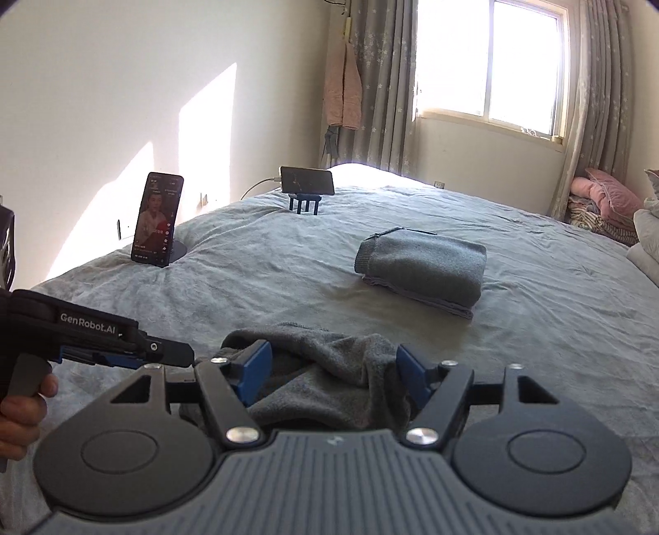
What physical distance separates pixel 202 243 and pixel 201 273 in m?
0.124

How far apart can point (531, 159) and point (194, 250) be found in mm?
2493

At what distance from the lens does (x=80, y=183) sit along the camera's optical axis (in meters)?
0.797

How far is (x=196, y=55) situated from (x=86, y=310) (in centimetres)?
150.8

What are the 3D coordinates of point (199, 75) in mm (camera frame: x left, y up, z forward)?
(641, 955, 1145)

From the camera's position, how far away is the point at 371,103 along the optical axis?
85.15 inches

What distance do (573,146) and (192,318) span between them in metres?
2.620

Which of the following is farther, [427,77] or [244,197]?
[427,77]

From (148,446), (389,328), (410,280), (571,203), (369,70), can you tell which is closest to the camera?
(148,446)

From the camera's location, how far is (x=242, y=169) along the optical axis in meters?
1.732

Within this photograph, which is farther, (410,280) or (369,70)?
(369,70)

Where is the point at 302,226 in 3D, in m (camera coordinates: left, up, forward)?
(0.069, 0.108, 0.695)

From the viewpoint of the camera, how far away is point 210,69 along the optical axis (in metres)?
1.195

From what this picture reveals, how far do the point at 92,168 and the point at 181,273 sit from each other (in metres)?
0.850

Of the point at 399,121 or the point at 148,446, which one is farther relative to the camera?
the point at 399,121

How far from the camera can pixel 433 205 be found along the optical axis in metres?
1.060

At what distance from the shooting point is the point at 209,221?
652 millimetres

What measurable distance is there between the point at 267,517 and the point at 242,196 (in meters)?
1.922

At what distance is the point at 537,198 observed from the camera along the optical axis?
6.653 ft

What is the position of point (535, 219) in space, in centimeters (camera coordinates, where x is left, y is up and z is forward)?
(-91.3, 24.0, 114.7)

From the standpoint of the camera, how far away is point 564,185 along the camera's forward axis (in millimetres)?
1784

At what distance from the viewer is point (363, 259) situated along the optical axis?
18.57 inches

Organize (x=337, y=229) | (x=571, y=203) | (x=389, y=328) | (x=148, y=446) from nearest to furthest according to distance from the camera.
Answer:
(x=148, y=446) → (x=389, y=328) → (x=337, y=229) → (x=571, y=203)
